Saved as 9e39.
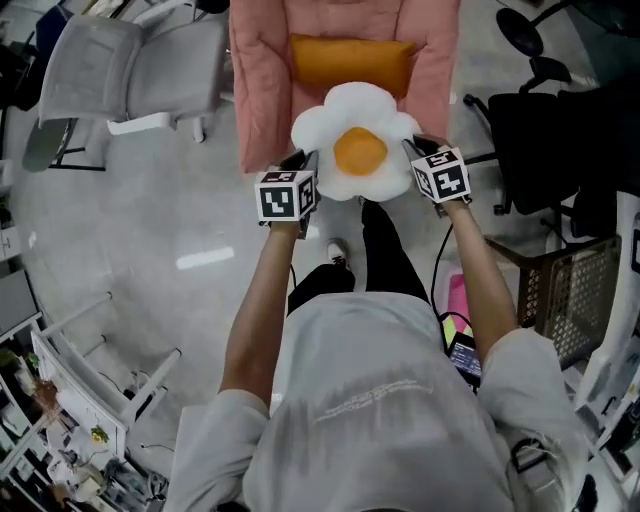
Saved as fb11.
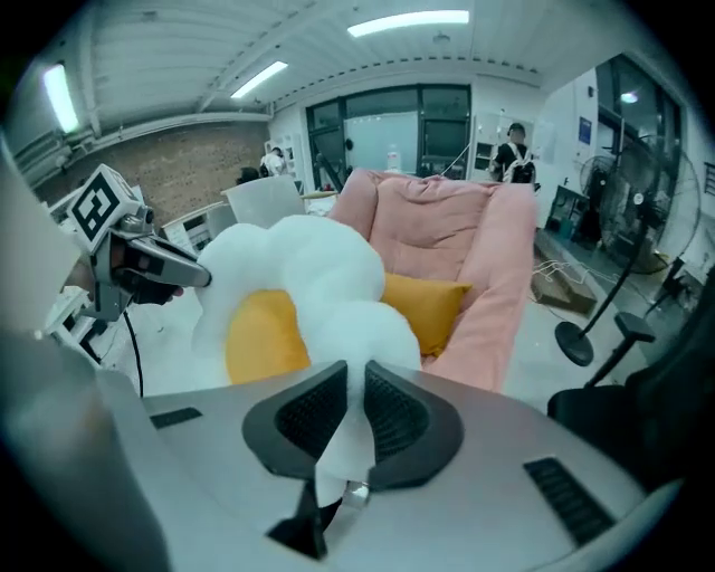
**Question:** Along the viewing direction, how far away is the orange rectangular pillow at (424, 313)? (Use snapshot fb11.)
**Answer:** Close to 355 mm.

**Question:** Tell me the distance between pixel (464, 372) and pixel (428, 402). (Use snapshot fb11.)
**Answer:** approx 263 mm

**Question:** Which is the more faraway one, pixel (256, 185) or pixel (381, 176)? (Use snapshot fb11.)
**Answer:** Pixel (256, 185) lies farther out.

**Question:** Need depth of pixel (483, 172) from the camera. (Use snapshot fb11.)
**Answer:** Roughly 1933 mm from the viewpoint.

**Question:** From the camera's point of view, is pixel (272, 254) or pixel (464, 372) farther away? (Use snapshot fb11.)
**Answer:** Pixel (464, 372) is further.

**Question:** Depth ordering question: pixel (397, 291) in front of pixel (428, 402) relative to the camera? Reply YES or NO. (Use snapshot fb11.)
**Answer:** NO.

